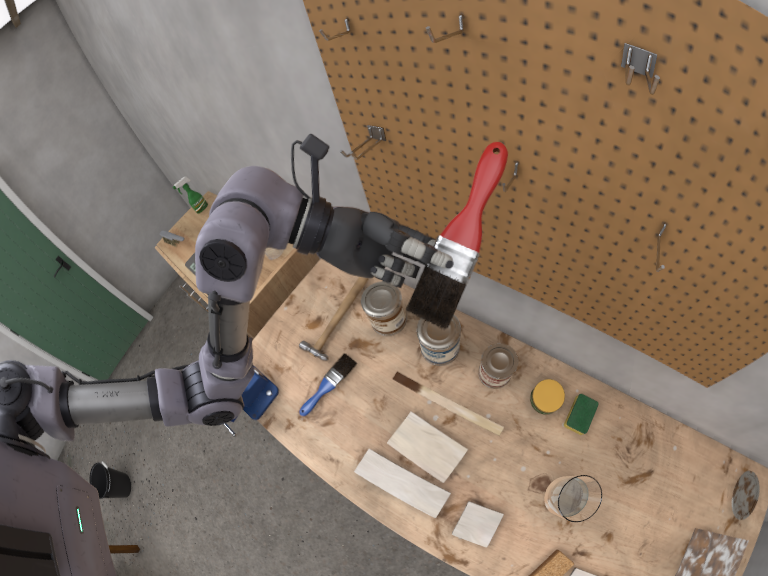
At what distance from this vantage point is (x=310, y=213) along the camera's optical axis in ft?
1.025

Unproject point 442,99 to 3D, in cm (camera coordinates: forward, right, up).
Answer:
(39.7, 8.2, 26.5)

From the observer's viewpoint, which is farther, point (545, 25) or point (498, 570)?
point (498, 570)

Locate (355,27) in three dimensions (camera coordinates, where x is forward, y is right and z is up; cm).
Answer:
(36.0, -4.1, 37.6)

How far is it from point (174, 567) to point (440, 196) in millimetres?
2597

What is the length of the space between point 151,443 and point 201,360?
7.381 ft

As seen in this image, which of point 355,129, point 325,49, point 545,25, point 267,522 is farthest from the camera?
point 267,522

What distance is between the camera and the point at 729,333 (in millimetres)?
316

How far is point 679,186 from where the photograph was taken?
259mm

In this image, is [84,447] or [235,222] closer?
[235,222]

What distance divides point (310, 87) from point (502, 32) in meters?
0.411

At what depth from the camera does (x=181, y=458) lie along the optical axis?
1.674 m

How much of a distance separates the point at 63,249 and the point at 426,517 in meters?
2.688

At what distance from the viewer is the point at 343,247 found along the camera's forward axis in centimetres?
33.9

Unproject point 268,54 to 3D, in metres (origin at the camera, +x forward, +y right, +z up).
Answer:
(0.517, -0.239, 0.483)

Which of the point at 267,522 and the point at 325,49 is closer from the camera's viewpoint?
the point at 325,49

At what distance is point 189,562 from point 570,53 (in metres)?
2.676

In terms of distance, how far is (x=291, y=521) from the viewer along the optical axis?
4.591 ft

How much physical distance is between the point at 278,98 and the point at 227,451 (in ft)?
6.339

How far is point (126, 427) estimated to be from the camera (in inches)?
72.92

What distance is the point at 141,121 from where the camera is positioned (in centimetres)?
140.0

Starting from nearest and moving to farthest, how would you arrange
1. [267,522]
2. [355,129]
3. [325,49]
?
[325,49] → [355,129] → [267,522]

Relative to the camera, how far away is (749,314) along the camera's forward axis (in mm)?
265
